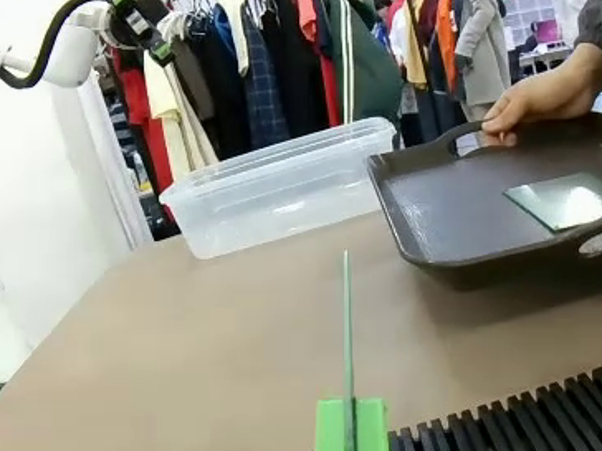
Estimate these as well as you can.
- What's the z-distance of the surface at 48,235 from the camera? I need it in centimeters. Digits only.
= 196.5
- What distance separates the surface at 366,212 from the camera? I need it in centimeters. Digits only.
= 78.8
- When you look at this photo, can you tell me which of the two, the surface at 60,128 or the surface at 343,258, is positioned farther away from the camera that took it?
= surface at 60,128
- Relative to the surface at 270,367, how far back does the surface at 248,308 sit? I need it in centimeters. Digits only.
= 14.2
